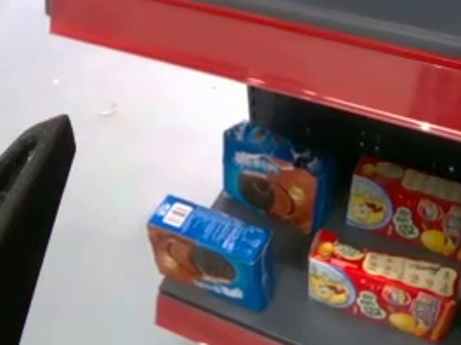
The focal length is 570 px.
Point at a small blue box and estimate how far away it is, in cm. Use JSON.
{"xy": [278, 177], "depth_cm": 66.4}
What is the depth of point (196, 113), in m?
1.635
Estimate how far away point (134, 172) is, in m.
1.508
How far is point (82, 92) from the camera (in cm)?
172.9
